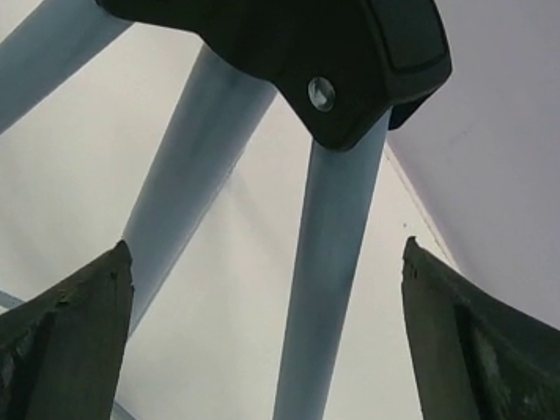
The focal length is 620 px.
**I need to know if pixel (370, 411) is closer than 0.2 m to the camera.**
no

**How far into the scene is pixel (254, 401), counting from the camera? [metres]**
roughly 0.359 m

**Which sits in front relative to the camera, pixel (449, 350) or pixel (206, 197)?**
pixel (449, 350)

